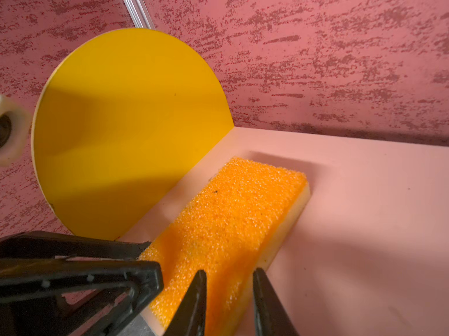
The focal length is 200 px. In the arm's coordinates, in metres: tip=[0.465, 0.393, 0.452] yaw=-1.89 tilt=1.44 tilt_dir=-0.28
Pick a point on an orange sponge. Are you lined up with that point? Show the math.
Orange sponge: at (231, 217)
Going straight down, the gripper lands at: (228, 289)
Error right in the picture: about 0.005 m
Error up in the picture: about 0.040 m
Picture right, in the arm's axes = (cos(yaw), sin(yaw)) = (cos(-1.89), sin(-1.89)) = (-0.314, -0.949)
Picture up, in the arm's axes = (-sin(yaw), cos(yaw)) = (0.949, -0.314)
Move = error right * picture right + error up * picture up = 0.005 * (-0.314, -0.949) + 0.040 * (0.949, -0.314) = (0.036, -0.017) m
Goal = tip + move = (0.465, 0.393) + (0.036, -0.017) = (0.501, 0.376) m
Distance to move = sqrt(0.036^2 + (-0.017)^2) = 0.040 m
Lined up (within 0.02 m)? 0.040 >= 0.02, so no
